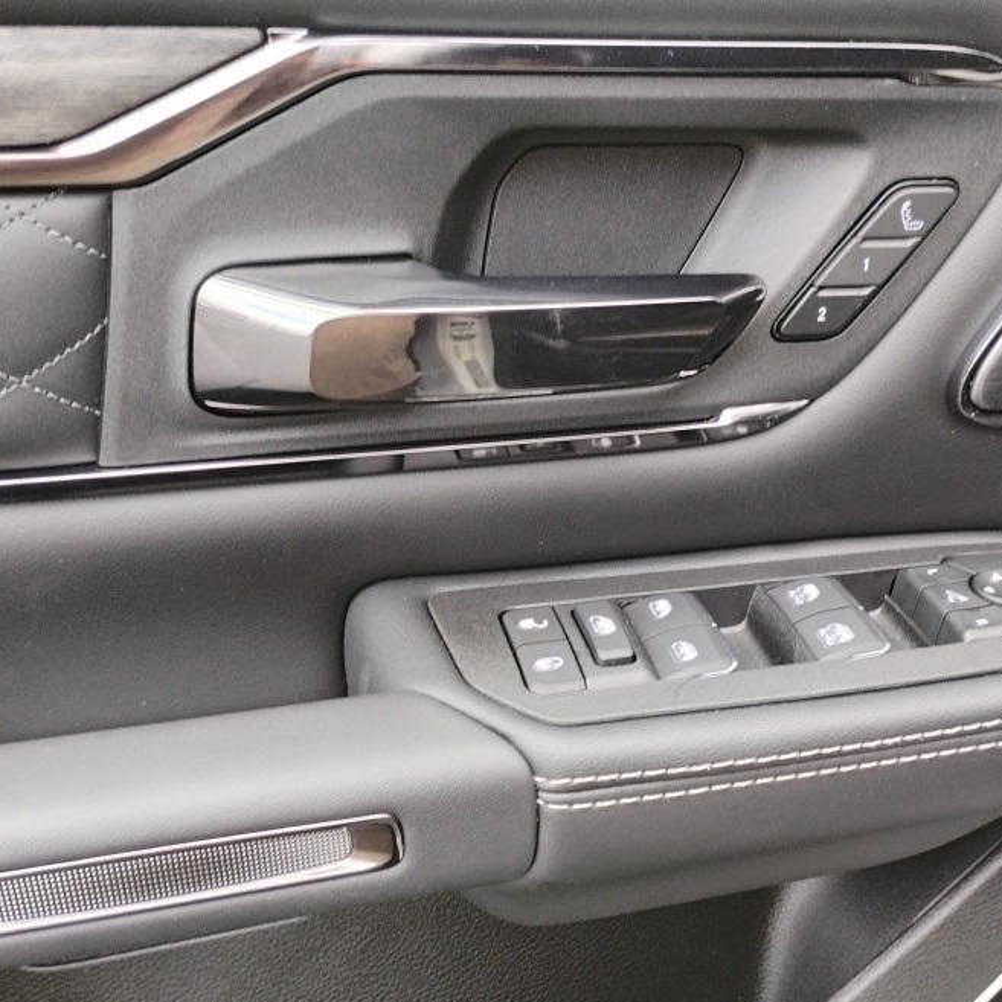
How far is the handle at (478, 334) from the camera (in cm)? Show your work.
Endpoints: (191, 331), (758, 310)
Physical size ≈ 16.1 cm
Size in the image = √((758 − 191)² + (331 − 310)²) = 567 px
Focal length ≈ 1260 px
Distance from the camera = focal length × physical size ÷ size in the image = 1260 × 16.1 ÷ 567 = 35.8 cm
